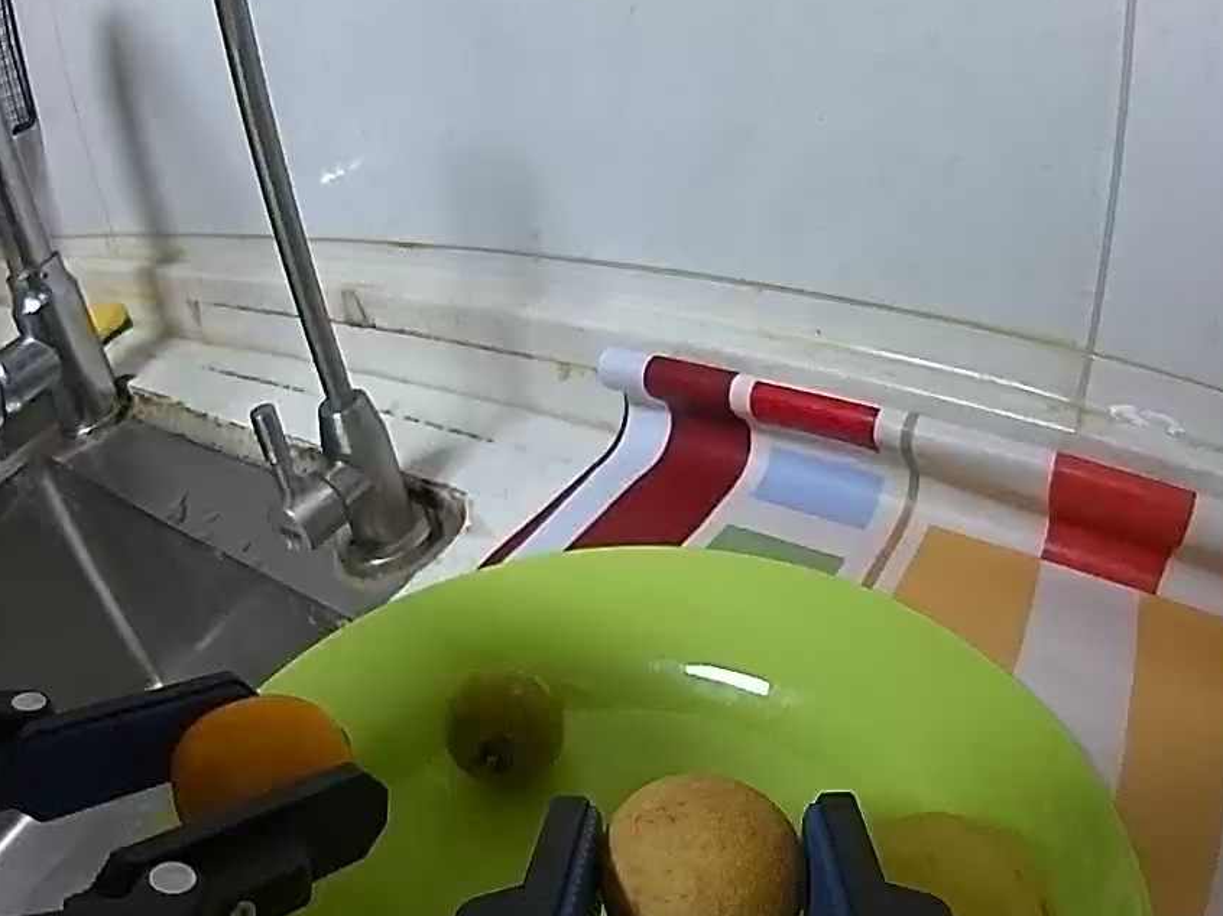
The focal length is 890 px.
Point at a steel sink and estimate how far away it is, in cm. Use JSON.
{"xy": [10, 571], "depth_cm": 34.2}
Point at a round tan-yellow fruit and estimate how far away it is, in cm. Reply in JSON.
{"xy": [700, 870], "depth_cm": 10.5}
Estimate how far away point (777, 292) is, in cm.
28.0
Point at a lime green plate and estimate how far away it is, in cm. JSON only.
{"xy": [690, 614], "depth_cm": 23.1}
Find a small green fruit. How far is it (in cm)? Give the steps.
Position in the image: (505, 723)
Edge pixels: (445, 731), (563, 731)
Apparent size = 563 - 445 = 118 px
Physical size ≈ 2.7 cm
Distance from the camera = focal length * physical size / apparent size = 890 * 2.7 / 118 = 20.4 cm
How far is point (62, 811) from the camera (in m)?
0.125
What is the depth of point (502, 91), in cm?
27.7
